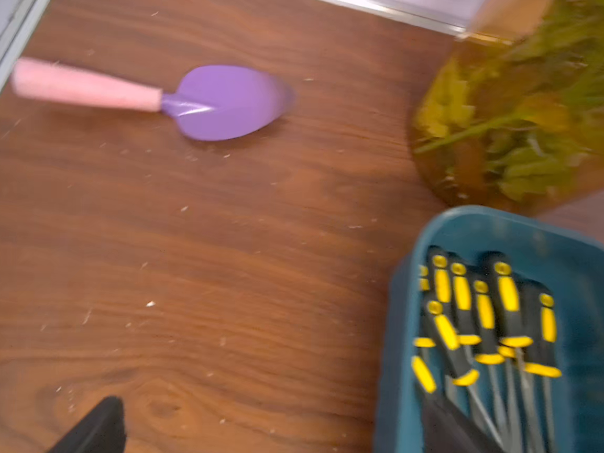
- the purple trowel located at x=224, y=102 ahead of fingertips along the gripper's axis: 25.1 centimeters
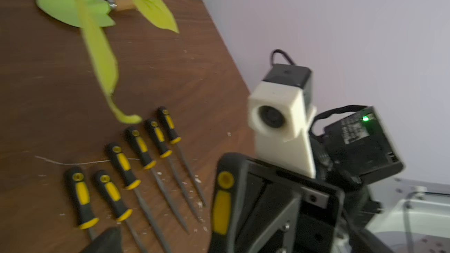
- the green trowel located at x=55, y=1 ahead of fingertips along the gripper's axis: 28.2 centimeters
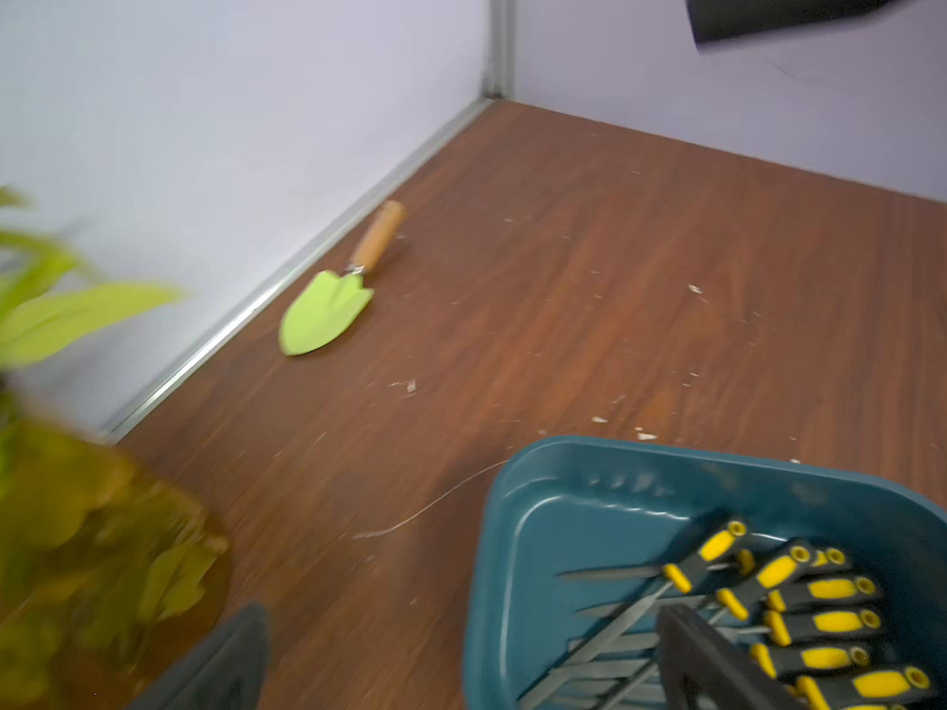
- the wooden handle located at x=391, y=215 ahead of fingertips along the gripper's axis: 39.2 centimeters
